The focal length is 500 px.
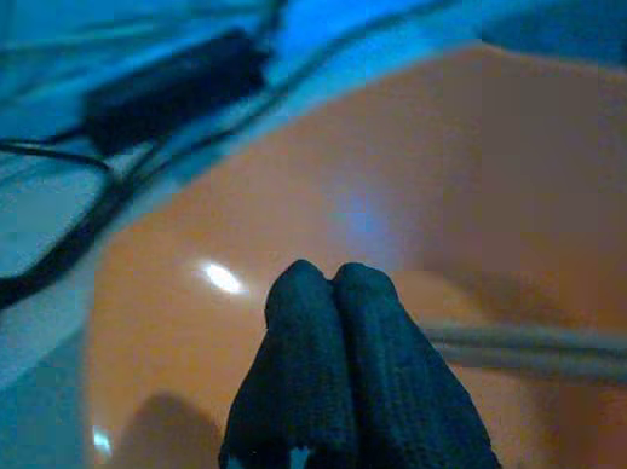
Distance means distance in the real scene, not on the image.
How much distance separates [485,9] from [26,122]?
1.156 feet

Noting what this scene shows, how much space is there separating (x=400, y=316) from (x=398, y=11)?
35.9 centimetres

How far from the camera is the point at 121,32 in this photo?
0.342 m

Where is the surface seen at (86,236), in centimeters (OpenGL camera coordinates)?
(-13.2, -0.1, -27.8)

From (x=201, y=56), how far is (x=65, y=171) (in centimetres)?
12.5

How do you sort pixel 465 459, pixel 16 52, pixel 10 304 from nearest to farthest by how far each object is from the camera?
pixel 465 459 < pixel 10 304 < pixel 16 52

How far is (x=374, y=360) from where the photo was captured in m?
0.065

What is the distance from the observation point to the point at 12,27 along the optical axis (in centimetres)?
31.9

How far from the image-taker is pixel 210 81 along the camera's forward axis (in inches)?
13.63

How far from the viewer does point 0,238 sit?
295 millimetres

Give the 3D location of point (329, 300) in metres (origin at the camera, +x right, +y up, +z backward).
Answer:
(0.003, -0.011, -0.083)

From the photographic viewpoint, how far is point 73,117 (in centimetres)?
36.0

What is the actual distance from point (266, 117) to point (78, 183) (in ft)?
0.439

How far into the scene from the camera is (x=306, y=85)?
1.162 ft

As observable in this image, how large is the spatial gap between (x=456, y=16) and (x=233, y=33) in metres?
0.168

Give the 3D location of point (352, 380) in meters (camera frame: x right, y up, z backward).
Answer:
(0.005, -0.020, -0.067)

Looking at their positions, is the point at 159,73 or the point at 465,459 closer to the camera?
the point at 465,459

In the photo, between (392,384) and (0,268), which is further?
(0,268)

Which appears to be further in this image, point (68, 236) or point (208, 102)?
point (208, 102)

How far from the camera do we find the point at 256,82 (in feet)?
1.176

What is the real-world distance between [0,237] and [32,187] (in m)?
0.046

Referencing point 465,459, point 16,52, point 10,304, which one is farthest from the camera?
point 16,52

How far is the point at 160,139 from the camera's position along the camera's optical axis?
338 millimetres
